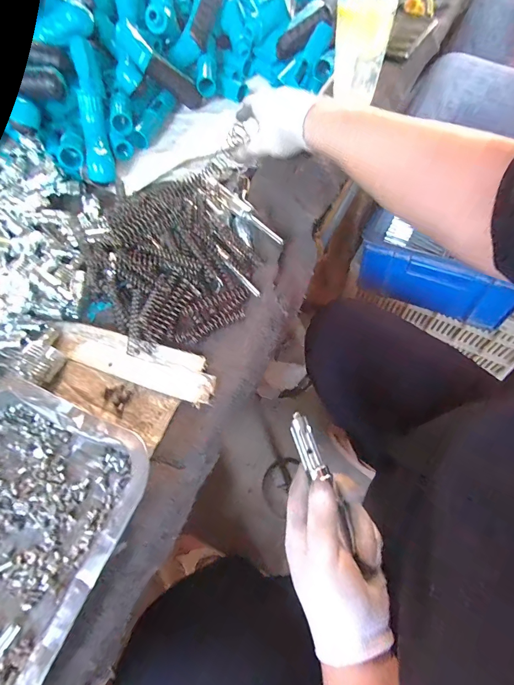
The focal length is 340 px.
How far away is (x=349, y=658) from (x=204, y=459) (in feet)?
0.565

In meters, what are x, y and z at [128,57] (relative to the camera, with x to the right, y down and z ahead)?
(-0.198, -0.438, 0.519)

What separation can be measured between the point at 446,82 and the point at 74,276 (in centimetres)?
102.6

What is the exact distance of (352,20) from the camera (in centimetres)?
42.7

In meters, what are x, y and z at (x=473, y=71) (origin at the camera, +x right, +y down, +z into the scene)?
(0.551, -0.690, 0.859)

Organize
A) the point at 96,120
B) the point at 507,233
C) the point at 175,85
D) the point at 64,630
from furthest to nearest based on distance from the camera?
the point at 175,85 > the point at 96,120 > the point at 507,233 > the point at 64,630

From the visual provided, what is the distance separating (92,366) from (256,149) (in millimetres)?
322

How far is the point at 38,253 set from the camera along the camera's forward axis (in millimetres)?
410

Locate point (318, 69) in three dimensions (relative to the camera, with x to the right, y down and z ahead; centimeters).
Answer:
(9.8, -43.4, 53.8)

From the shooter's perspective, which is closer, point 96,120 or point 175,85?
point 96,120

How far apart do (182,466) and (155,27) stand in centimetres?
68.1

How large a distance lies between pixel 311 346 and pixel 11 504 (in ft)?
1.452

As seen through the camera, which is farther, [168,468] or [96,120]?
[96,120]

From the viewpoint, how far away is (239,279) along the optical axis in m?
0.367

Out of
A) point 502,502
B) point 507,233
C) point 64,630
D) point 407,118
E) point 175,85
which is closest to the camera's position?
point 64,630

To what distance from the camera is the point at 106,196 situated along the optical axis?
0.471 meters

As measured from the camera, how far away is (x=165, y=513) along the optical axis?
27.8 cm

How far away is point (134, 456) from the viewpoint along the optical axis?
0.254 metres

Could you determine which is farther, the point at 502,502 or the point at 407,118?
the point at 407,118

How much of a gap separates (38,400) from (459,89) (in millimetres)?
1151

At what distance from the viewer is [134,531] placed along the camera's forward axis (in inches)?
10.20

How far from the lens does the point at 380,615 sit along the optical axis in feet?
0.832

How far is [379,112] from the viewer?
338mm
